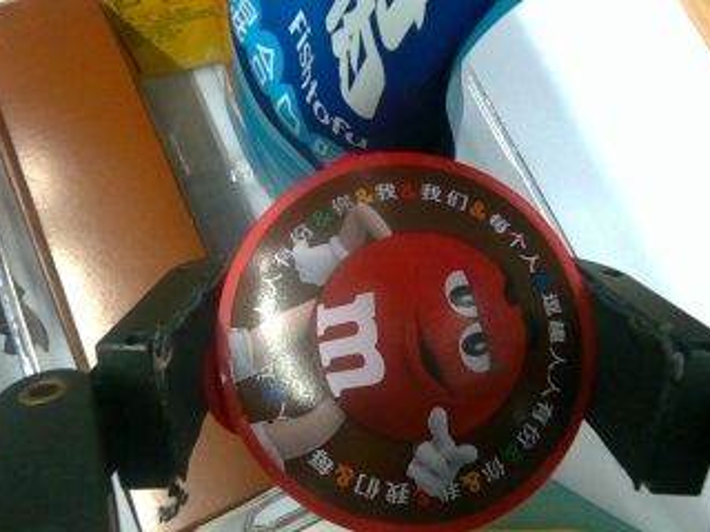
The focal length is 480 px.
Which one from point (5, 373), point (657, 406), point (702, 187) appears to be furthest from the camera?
point (702, 187)

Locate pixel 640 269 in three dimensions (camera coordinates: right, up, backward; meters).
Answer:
(0.139, -0.002, -0.238)

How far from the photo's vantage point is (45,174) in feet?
0.491

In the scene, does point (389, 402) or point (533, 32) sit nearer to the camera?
point (389, 402)

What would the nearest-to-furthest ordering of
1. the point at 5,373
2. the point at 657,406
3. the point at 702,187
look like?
1. the point at 657,406
2. the point at 5,373
3. the point at 702,187

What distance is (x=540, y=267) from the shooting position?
8.5 centimetres

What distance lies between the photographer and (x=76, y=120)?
155mm

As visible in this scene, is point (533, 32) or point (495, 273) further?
point (533, 32)

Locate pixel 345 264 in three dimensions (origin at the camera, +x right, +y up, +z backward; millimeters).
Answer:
(-2, 0, -85)

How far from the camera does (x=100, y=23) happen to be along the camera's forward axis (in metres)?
0.165

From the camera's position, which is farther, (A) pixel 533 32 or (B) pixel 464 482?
(A) pixel 533 32

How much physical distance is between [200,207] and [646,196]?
219 millimetres

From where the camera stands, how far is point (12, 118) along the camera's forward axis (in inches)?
5.99

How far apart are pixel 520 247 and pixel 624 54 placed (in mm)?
242

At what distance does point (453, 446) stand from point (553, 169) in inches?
7.75

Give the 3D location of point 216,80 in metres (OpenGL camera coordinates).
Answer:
(-0.066, 0.088, -0.228)

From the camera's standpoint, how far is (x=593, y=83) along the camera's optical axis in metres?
0.258

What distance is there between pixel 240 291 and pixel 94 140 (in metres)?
0.107

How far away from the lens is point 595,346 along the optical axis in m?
0.085

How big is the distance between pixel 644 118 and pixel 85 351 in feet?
0.918

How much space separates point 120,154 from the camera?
0.154 meters

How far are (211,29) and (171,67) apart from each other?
1.12 inches

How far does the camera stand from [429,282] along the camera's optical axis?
86 millimetres
